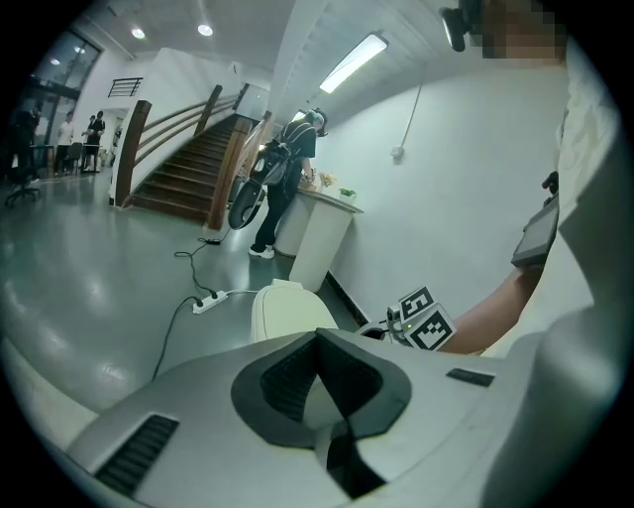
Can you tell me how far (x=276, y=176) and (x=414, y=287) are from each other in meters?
1.283

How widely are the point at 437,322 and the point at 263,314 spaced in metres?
0.345

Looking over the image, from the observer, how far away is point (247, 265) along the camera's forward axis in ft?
4.158

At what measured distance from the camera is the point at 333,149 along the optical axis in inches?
83.44

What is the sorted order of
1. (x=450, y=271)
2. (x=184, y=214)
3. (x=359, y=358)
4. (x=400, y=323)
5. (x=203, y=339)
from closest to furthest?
(x=359, y=358), (x=400, y=323), (x=203, y=339), (x=450, y=271), (x=184, y=214)

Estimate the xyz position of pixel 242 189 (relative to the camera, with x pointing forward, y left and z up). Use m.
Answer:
(1.230, 0.698, 0.587)

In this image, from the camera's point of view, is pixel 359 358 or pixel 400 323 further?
pixel 400 323

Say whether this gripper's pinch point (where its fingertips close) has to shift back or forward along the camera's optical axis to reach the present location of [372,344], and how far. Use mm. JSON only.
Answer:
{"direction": "back", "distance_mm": 33}

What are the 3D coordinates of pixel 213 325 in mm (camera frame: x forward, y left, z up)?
(625, 531, -373)

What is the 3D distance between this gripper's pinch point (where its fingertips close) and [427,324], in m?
0.163

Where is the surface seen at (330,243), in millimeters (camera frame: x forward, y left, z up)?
(1135, -95, 70)

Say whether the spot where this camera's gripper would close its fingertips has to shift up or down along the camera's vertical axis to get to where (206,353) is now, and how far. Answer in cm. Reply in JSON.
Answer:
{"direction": "down", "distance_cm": 38.6}

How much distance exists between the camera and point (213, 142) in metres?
2.325

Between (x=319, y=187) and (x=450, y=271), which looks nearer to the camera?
(x=450, y=271)

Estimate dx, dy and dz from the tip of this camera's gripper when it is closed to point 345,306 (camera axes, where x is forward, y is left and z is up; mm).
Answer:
(1178, -237, -428)

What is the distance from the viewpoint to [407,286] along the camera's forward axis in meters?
0.853

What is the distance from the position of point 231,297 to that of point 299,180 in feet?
3.653

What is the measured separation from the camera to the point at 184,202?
1581mm

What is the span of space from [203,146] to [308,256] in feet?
10.647

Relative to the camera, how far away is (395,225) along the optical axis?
3.310ft

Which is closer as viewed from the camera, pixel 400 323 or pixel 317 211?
pixel 400 323

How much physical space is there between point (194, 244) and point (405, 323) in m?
1.637

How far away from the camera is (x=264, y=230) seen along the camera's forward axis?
1.431 m

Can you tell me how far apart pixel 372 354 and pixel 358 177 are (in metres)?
1.703

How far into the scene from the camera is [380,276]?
104.6cm

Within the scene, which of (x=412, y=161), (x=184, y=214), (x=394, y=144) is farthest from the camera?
(x=184, y=214)

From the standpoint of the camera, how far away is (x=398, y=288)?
0.905 metres
